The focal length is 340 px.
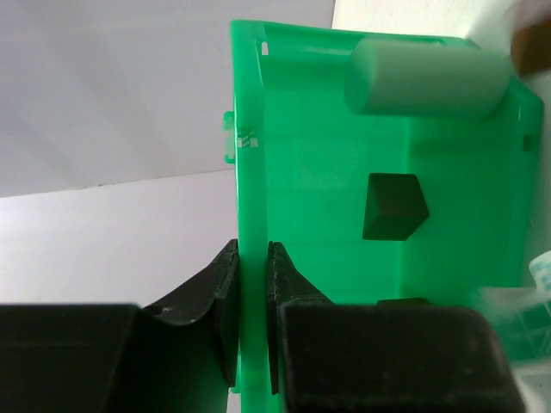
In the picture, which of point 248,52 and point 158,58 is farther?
point 158,58

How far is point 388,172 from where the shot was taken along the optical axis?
21.1cm

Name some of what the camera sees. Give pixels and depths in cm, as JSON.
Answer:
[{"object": "dark green block", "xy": [393, 206], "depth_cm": 19.3}, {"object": "green plastic bin", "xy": [327, 163], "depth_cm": 20.8}, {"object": "pale mint cylinder", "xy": [426, 77], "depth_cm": 13.9}]

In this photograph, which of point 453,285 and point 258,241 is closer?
point 258,241

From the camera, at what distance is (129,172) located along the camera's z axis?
75.0 cm

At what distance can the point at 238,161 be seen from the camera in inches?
4.62

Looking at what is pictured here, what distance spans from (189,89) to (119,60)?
11.1 cm

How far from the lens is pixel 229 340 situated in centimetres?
9.5

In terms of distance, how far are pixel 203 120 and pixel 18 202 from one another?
509 millimetres

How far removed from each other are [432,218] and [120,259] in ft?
2.196

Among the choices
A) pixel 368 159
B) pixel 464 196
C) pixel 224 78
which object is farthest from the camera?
pixel 224 78

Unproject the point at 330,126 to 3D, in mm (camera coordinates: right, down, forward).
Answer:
(37, -51, 206)

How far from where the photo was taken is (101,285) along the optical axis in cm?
69.3

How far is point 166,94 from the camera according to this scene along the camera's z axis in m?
0.544

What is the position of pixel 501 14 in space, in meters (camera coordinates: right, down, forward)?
(0.103, -0.087, 0.148)

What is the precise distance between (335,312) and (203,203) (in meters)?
0.729

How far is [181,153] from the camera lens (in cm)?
70.6

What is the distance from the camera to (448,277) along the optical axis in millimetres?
174
